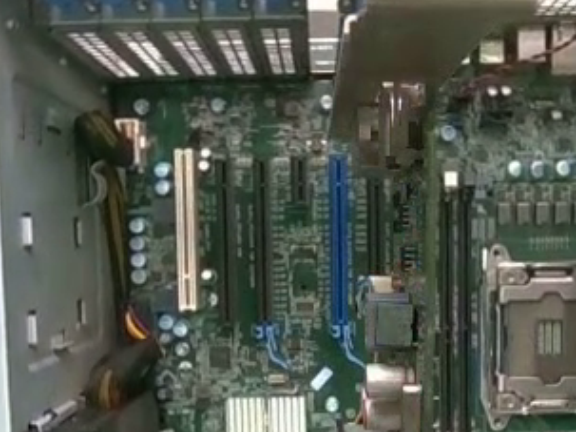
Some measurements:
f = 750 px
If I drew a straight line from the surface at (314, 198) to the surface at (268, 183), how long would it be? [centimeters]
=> 2.6 cm
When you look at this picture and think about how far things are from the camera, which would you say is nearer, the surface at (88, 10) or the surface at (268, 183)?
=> the surface at (88, 10)
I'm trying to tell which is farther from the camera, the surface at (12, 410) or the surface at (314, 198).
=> the surface at (314, 198)
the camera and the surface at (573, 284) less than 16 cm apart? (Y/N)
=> N
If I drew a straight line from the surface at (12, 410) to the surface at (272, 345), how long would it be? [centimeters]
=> 16.0 cm
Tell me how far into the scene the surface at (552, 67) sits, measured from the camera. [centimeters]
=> 37.9 cm
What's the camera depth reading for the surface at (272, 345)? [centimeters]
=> 40.2 cm
